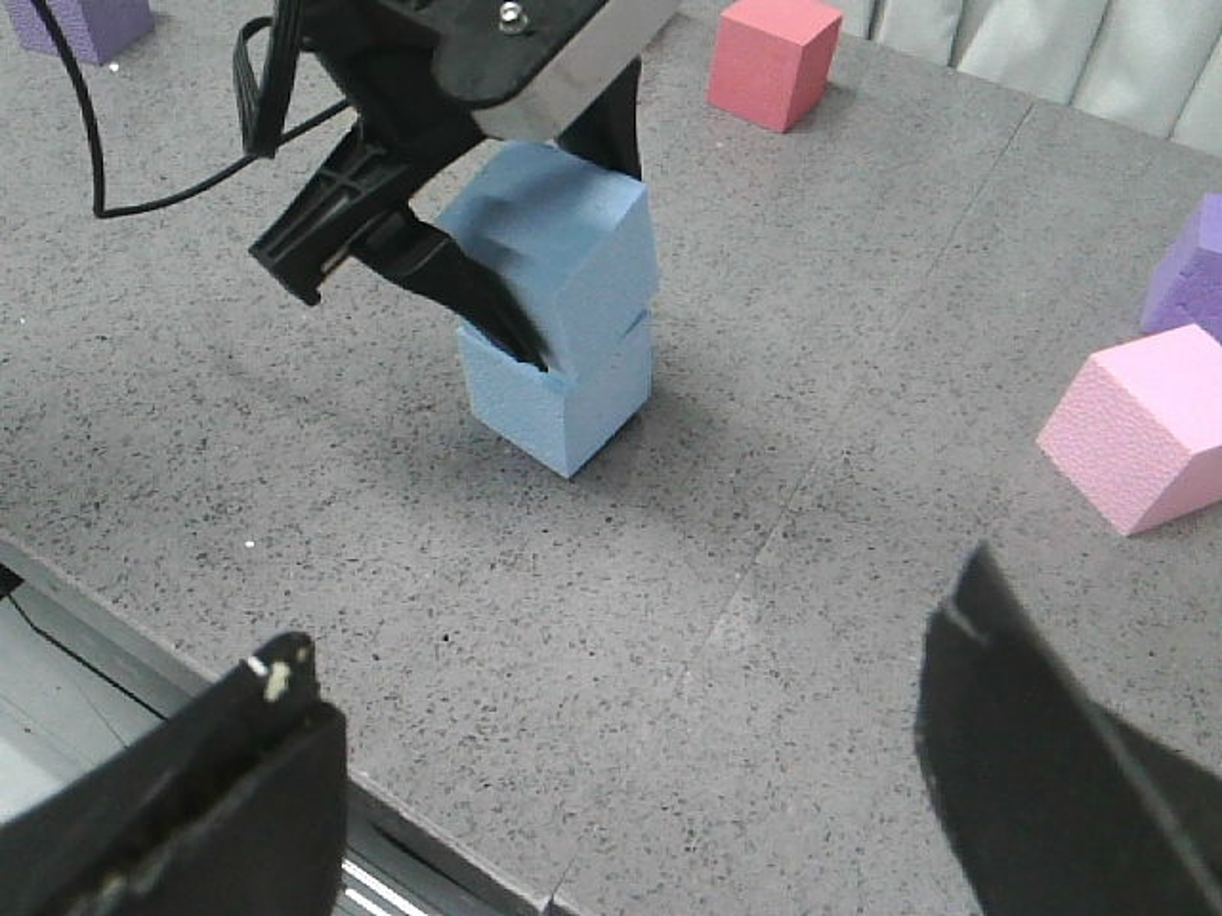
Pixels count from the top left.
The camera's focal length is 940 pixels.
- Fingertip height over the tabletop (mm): 221
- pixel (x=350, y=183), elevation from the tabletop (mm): 152
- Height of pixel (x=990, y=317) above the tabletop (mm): 0
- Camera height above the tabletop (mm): 330
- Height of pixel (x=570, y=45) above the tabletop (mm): 195
